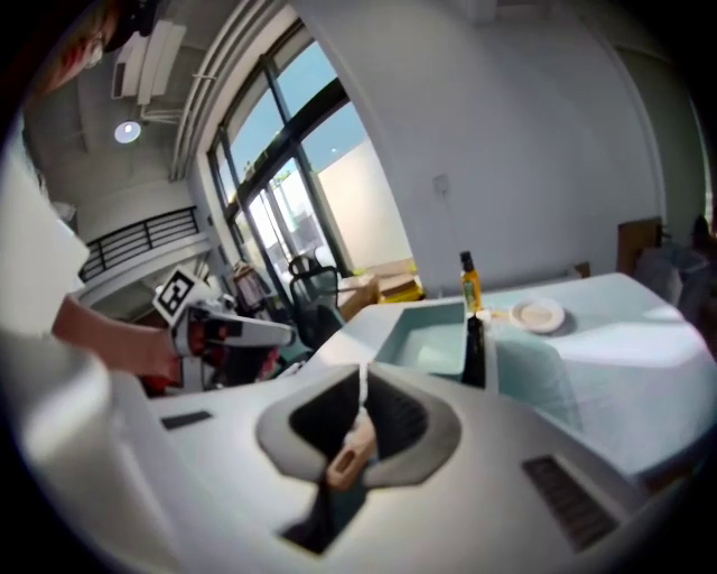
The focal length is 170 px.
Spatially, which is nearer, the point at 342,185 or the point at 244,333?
the point at 244,333

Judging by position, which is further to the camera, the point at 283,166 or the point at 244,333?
the point at 283,166

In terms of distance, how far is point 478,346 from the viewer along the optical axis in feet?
0.95

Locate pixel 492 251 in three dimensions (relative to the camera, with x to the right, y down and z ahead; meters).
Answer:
(0.899, -0.220, 0.972)

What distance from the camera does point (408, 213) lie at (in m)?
1.16

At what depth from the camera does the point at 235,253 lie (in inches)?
118.15

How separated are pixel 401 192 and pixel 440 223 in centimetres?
35.9

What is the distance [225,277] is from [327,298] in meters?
3.83

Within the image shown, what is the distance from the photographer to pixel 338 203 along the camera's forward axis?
1723mm

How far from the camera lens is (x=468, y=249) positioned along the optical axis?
1049mm

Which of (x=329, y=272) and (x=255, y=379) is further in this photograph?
(x=329, y=272)

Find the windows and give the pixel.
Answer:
[280, 157]

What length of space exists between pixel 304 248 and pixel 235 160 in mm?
2263

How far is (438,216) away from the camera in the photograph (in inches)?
41.98

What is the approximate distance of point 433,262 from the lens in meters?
1.21

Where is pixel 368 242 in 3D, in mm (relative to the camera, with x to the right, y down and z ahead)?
(83, -436, 1754)

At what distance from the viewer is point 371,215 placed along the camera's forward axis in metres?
1.61

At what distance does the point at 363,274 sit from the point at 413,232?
795mm
